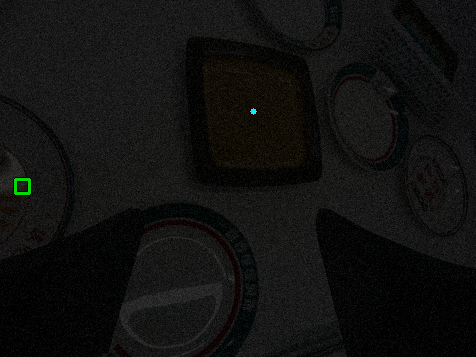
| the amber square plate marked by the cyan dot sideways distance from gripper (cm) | right 2.4 |
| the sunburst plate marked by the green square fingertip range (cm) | 23.9 |
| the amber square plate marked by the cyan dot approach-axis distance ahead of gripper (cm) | 24.8 |
